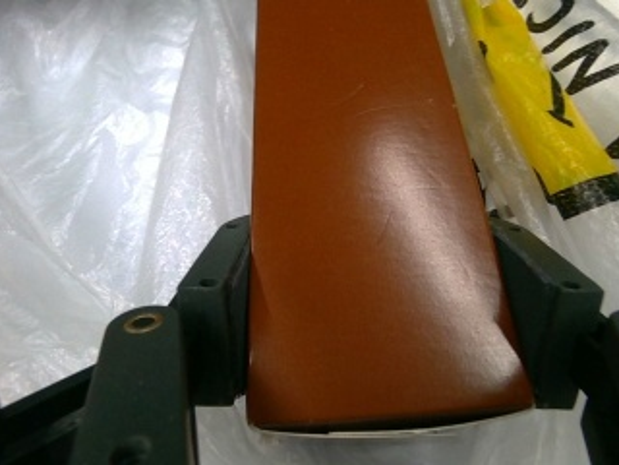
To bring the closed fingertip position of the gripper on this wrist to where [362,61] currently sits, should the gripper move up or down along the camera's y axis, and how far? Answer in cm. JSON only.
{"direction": "up", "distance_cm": 5.9}

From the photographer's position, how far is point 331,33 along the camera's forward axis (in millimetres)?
130

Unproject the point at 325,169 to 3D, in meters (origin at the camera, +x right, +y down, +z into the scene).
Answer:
(0.004, -0.015, 0.101)

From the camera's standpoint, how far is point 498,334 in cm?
8.1

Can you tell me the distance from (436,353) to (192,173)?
0.11m

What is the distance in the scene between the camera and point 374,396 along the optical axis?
7.8 cm

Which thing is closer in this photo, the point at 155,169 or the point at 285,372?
the point at 285,372

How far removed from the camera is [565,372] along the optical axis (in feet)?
0.24

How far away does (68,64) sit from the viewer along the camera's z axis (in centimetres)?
19.0

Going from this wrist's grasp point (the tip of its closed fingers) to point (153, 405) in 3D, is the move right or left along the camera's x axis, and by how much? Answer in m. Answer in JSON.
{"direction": "left", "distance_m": 0.035}

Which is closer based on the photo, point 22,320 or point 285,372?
point 285,372

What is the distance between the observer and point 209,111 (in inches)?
6.81

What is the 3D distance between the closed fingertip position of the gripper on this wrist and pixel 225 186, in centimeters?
6.8

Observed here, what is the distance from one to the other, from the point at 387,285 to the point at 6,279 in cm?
13.2

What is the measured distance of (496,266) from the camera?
87mm

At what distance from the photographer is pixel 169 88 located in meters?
0.18

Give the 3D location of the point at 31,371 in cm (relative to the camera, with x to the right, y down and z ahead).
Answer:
(-8.1, 4.1, 12.7)

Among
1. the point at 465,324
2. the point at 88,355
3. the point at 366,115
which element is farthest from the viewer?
the point at 88,355

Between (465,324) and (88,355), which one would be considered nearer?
(465,324)

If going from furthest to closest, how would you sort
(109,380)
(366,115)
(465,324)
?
(366,115) > (465,324) > (109,380)

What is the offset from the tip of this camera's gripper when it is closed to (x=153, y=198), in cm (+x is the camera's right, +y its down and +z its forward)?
(-7.1, -2.1, 4.4)

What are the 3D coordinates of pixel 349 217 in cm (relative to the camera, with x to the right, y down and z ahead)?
(0.9, -0.3, 9.5)

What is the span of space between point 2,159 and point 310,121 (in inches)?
5.20

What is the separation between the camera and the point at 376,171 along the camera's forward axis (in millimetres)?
99

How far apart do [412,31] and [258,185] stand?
2.82 inches

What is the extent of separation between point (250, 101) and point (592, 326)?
0.473 ft

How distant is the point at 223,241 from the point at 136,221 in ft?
0.24
